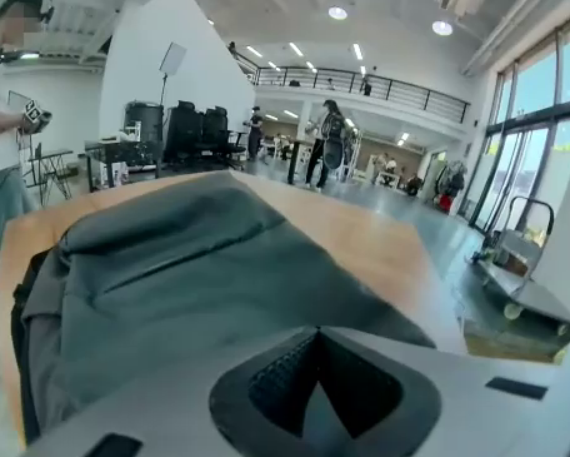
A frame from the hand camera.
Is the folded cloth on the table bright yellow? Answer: No, the folded cloth is a dark grey-green colour.
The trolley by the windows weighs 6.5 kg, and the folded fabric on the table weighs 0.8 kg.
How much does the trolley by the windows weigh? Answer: The trolley by the windows weighs 6.5 kg.
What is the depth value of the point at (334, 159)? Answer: In this image, the depth of the point at (334, 159) is roughly 2.58m.
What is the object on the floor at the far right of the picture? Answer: It is a flat wheeled cart with a push handle.
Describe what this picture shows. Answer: A dark folded cloth lies on a wooden table in front of the gripper, in a large bright hall with people, chairs, a railed upper level and tall windows.
